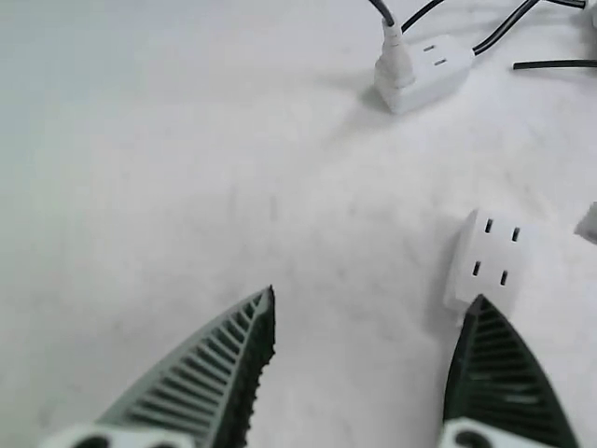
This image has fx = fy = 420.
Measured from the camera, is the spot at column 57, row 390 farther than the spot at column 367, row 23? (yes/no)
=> No.
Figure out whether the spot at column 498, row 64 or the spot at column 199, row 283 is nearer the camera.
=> The spot at column 199, row 283.
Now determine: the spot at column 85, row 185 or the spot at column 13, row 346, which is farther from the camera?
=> The spot at column 85, row 185.
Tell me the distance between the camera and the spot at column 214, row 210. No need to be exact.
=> Around 238 mm.
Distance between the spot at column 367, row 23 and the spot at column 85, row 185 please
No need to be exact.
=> Around 209 mm.
